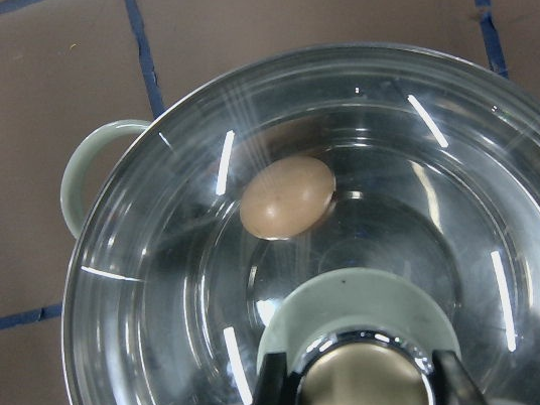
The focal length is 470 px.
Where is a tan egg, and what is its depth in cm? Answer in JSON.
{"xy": [287, 197], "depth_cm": 25.8}
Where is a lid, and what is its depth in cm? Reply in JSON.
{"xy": [453, 187], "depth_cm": 23.9}
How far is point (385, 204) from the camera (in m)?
0.266
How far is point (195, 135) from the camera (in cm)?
21.3
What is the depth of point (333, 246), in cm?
28.6
